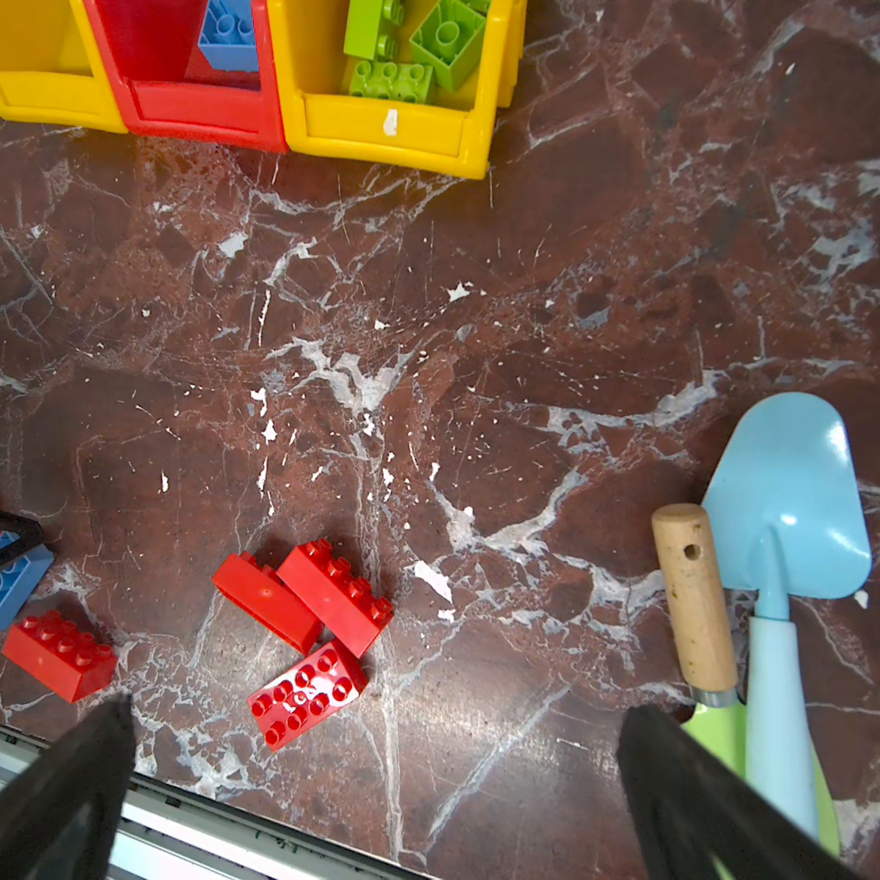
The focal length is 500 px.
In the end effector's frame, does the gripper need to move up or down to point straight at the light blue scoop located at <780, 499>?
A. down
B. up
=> A
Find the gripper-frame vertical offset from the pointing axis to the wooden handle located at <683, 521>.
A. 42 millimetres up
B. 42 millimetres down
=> B
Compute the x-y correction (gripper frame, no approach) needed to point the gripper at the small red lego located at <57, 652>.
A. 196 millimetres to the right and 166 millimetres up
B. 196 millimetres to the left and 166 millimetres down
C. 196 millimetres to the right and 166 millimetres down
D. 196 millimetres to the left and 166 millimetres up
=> B
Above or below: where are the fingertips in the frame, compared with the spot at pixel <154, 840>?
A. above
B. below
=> A
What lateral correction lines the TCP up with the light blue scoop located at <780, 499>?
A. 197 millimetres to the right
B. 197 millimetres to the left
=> A
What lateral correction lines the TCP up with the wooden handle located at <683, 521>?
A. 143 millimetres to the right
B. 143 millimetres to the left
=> A
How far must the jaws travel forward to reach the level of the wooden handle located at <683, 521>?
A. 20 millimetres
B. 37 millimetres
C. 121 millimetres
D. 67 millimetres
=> C
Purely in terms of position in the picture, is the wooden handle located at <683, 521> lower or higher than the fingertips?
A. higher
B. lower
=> A
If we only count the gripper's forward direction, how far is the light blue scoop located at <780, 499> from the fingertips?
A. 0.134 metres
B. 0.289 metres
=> A
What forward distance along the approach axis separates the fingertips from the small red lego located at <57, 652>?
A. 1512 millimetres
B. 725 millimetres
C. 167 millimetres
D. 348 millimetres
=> C
